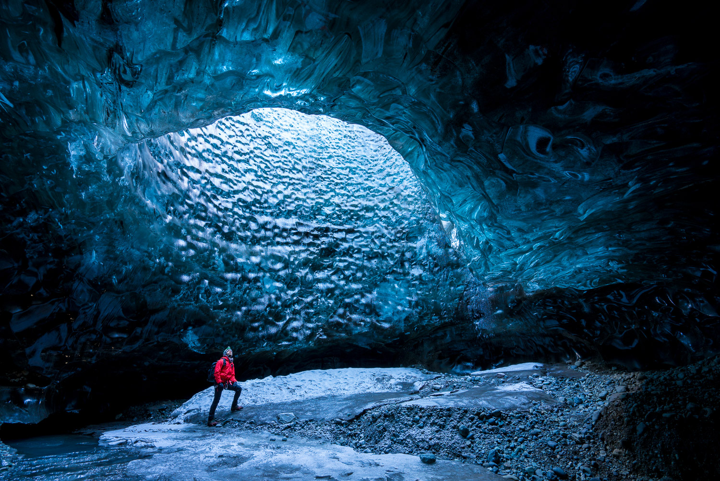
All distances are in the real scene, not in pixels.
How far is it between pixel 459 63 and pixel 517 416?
3.26 m

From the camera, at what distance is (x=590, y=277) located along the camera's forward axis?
425 centimetres

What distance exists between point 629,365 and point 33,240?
7.86m

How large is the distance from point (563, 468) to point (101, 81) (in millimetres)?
4865

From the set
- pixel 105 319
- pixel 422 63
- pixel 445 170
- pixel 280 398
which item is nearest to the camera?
pixel 422 63

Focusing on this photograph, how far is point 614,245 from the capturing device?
3467mm

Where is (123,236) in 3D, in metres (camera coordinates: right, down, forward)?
(-3.23, -0.06, 4.20)

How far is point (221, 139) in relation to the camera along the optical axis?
18.3 ft

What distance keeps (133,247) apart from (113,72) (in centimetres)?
264

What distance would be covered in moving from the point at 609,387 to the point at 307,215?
530 cm

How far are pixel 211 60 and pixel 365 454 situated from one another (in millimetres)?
3694

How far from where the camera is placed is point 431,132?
9.93 feet

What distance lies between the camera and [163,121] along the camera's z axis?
3.06 meters

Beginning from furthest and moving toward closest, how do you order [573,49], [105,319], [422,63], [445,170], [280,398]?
[280,398] > [105,319] > [445,170] > [422,63] > [573,49]

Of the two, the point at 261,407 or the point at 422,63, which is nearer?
the point at 422,63

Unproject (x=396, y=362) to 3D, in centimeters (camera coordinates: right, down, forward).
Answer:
(81, 272, 688)

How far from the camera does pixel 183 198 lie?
4934 millimetres

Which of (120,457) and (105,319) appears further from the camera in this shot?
(105,319)

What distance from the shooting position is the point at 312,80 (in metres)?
2.85

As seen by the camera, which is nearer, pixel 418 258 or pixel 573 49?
pixel 573 49

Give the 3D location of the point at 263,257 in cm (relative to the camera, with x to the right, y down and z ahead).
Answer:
(-178, 31, 569)

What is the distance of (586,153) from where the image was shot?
248cm

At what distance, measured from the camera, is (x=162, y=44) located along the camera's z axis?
94.2 inches
